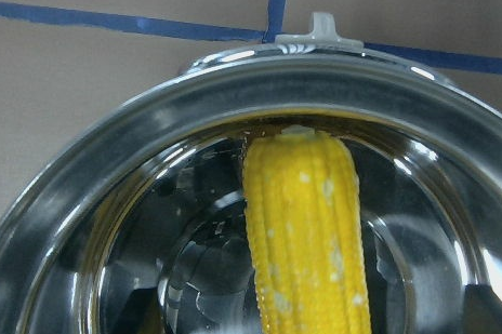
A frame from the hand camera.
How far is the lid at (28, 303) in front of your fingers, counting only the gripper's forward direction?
1.1 cm
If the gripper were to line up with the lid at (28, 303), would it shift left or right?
Left
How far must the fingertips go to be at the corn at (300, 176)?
5.0 cm
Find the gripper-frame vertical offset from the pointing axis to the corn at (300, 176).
Up 3.0 cm
